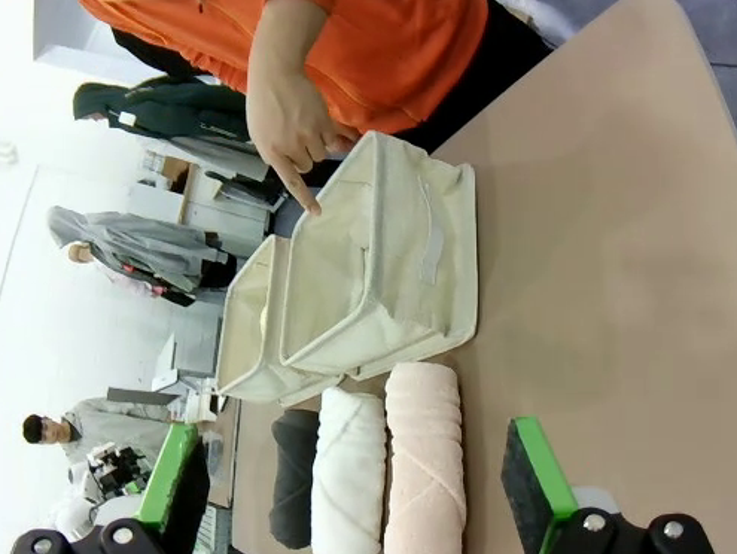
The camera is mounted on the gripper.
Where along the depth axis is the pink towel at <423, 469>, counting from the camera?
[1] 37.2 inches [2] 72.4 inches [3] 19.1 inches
[3]
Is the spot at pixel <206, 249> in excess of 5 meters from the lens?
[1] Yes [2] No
[2]
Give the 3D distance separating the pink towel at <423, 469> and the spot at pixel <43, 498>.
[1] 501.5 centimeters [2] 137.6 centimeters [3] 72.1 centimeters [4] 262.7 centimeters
[1]
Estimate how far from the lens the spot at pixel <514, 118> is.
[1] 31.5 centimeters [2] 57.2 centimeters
[2]
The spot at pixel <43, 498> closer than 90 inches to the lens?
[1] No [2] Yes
[1]
